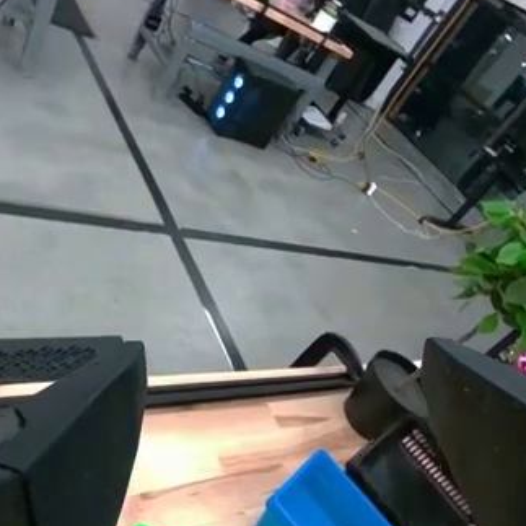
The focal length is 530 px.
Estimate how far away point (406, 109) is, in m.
5.191
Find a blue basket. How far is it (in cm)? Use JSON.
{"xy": [323, 525], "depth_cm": 60.8}
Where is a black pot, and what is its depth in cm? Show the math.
Position in the image: (385, 396)
Opposite edges: (369, 363), (395, 424)
Apparent span = √((395 - 369)² + (424 - 363)²) = 66 px
Physical span ≈ 8.9 cm
Distance = focal length × physical span / apparent span = 530 × 8.9 / 66 = 71.5 cm
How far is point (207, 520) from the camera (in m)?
0.553
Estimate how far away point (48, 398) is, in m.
0.078
